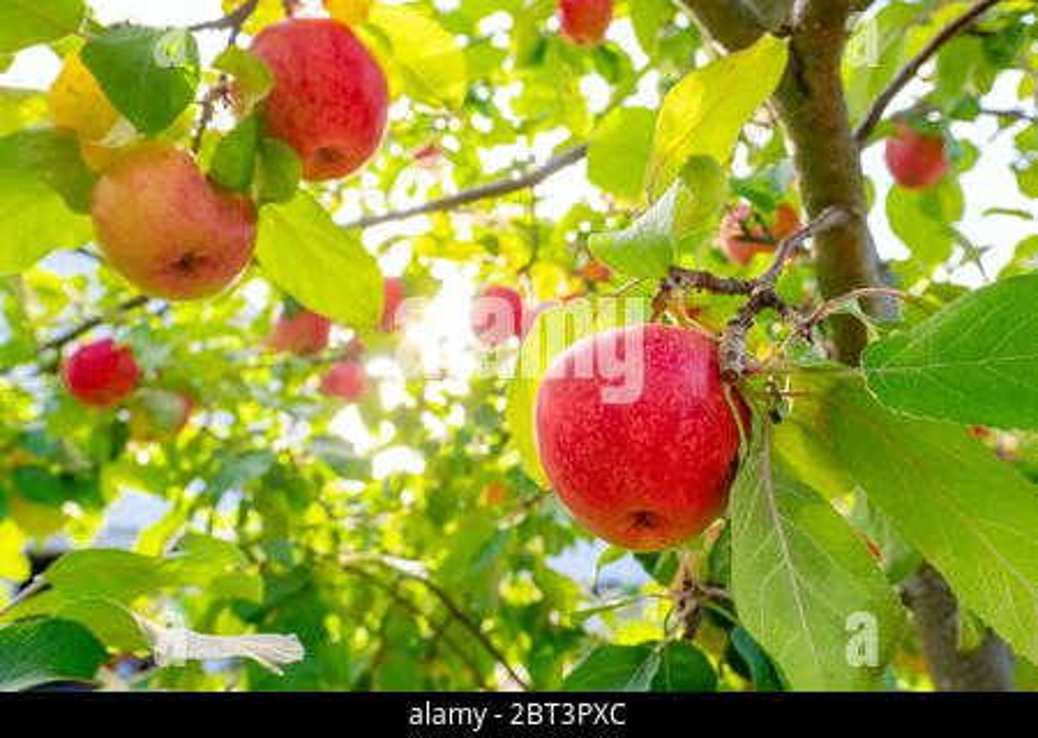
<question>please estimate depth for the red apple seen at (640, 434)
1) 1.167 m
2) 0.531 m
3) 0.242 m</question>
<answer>2</answer>
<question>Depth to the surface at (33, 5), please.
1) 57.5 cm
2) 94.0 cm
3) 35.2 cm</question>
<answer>1</answer>
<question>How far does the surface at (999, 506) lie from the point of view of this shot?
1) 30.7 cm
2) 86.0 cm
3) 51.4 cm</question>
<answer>3</answer>
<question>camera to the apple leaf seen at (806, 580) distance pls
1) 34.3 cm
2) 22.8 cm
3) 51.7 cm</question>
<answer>3</answer>
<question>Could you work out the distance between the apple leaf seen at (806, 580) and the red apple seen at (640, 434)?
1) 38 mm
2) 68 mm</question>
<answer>2</answer>
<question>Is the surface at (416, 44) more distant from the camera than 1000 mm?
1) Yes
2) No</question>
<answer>2</answer>
